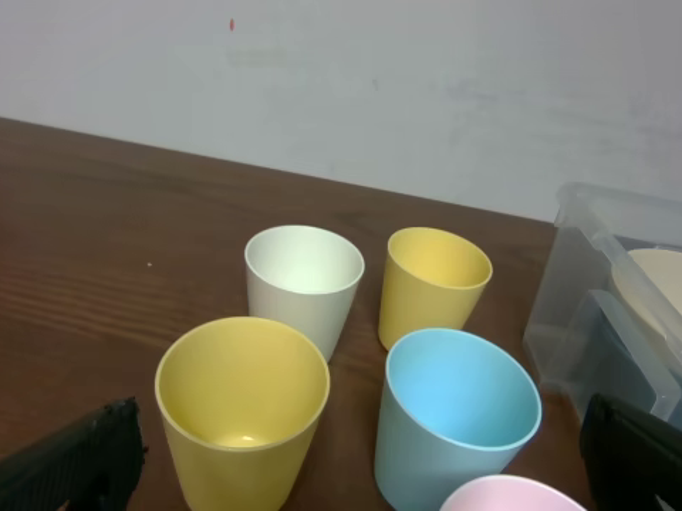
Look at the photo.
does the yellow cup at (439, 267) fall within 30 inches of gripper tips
yes
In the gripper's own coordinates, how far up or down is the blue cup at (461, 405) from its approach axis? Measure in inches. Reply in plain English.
The TCP, moving up or down in the tool frame to center on the blue cup at (461, 405), needs to go 5.0 inches down.
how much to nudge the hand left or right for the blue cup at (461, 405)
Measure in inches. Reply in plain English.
The side offset from the fingertips to the blue cup at (461, 405) works out to 2.5 inches to the right.
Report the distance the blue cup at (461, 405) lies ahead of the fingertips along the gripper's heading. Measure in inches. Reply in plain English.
The fingertips would draw even with the blue cup at (461, 405) after a forward move of 5.3 inches.
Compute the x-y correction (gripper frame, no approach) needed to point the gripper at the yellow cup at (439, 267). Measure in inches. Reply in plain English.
The sideways and vertical offset from the gripper's axis to the yellow cup at (439, 267) is 2.7 inches to the right and 3.7 inches down.
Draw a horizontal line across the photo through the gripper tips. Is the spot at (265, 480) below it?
Yes.
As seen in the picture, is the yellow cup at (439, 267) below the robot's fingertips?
No.
